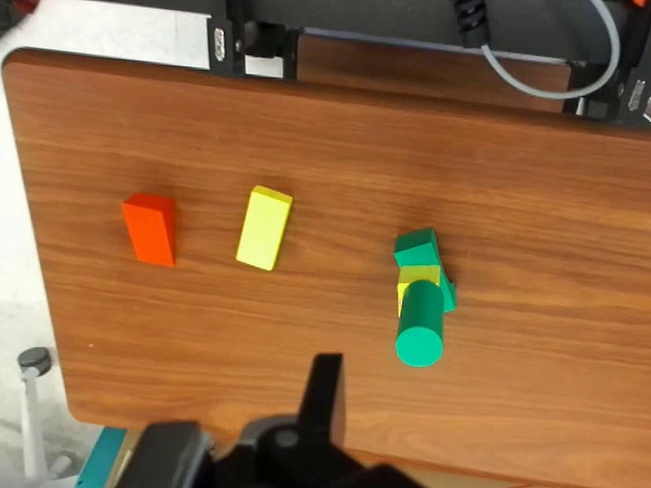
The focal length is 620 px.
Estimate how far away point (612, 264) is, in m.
0.47
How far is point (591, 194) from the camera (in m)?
0.44
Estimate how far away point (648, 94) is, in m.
0.37
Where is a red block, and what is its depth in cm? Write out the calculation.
Location: (149, 209)
Edges: (128, 230), (173, 230)
Size in the image = 173 − 128 = 45 px
Actual size ≈ 3.5 cm
Distance from the camera = focal length × actual size / size in the image = 620 × 3.5 / 45 = 48.2 cm
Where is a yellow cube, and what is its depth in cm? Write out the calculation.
Location: (269, 203)
Edges: (243, 222), (283, 232)
Size in the image = √((283 − 243)² + (232 − 222)²) = 41 px
Actual size ≈ 3.1 cm
Distance from the camera = focal length × actual size / size in the image = 620 × 3.1 / 41 = 46.9 cm
